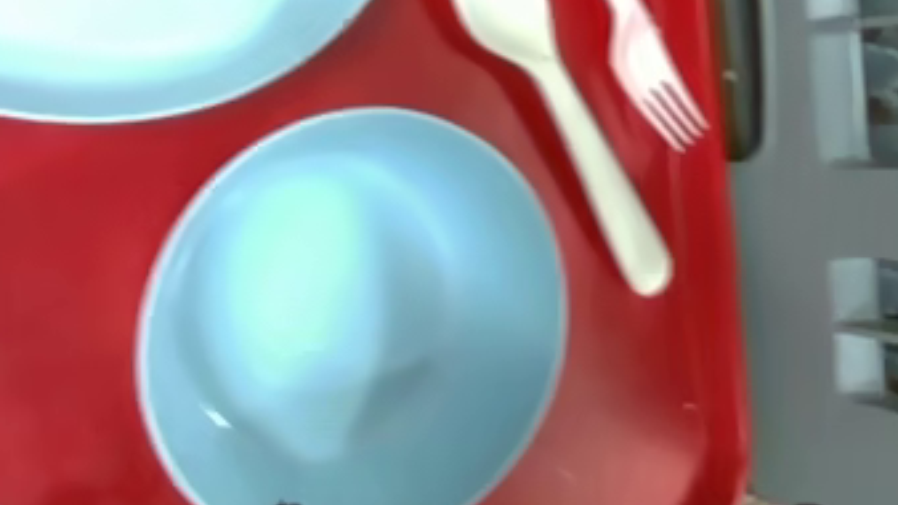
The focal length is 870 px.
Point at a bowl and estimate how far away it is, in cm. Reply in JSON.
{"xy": [349, 328], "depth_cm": 26.8}
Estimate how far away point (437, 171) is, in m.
0.254
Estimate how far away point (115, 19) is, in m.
0.219
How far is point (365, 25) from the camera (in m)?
0.262
